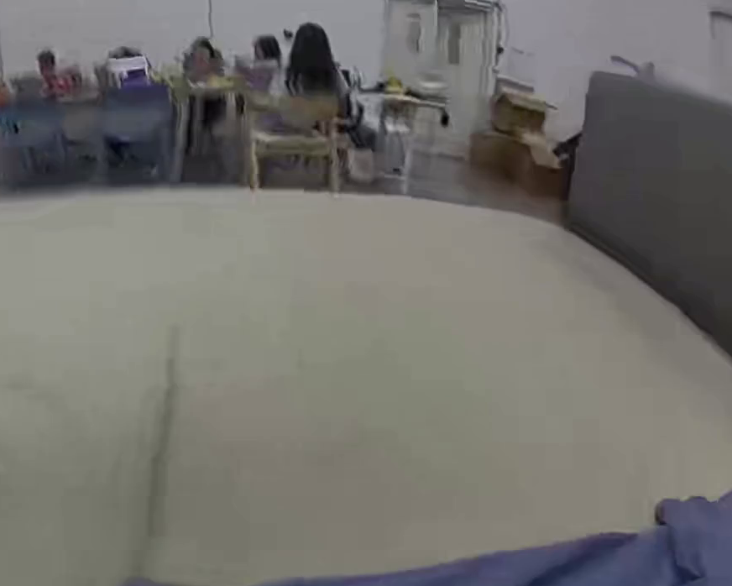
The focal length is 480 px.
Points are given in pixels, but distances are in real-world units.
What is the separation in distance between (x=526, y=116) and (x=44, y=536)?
22.421 feet

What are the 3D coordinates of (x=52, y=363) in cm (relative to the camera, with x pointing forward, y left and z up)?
(45.9, 35.5, -7.3)

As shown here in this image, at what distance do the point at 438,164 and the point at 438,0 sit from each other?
89.37 inches

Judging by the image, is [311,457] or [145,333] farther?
[145,333]

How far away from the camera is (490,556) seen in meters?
0.343

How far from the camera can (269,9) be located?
17.054ft

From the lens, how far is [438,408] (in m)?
0.527

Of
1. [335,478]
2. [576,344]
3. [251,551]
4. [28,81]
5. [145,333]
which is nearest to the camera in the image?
[251,551]

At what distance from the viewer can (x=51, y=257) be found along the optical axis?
2.429ft

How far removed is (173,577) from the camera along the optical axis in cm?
27.2

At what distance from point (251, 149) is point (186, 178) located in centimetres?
94.1

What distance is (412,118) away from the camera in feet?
10.634

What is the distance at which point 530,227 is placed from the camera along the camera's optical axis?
4.601 ft

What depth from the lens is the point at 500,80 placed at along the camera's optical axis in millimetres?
6392

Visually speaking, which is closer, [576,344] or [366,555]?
[366,555]

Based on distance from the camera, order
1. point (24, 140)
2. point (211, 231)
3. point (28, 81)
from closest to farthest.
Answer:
point (211, 231), point (24, 140), point (28, 81)

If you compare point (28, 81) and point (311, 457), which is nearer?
point (311, 457)

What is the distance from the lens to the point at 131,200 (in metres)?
1.125

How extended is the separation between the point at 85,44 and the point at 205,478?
612.9cm

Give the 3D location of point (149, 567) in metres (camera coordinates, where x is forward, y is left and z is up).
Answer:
(0.274, 0.145, -0.195)

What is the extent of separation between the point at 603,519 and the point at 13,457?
576mm

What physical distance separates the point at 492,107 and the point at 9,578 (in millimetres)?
7056

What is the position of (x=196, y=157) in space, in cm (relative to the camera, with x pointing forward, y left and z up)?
(412.2, 146.3, 128.6)
